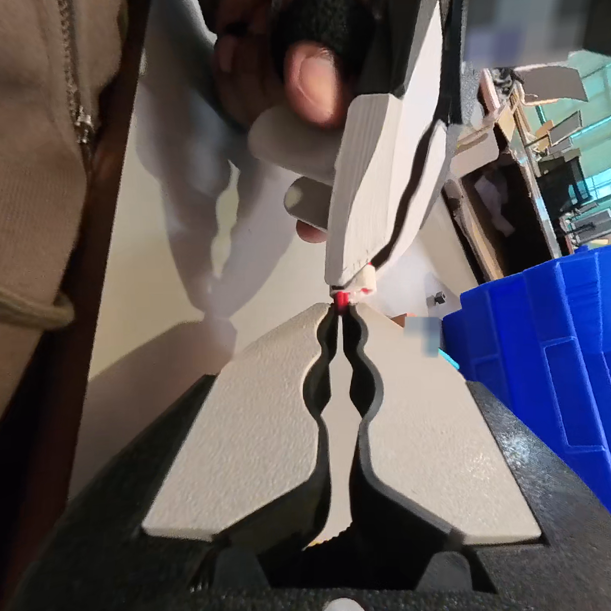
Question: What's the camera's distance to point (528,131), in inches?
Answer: 177

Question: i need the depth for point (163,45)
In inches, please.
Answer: 8

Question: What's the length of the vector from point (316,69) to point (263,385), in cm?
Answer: 10

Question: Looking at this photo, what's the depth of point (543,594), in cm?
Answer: 5

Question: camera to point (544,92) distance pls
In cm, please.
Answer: 272

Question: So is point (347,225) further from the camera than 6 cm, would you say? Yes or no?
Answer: yes

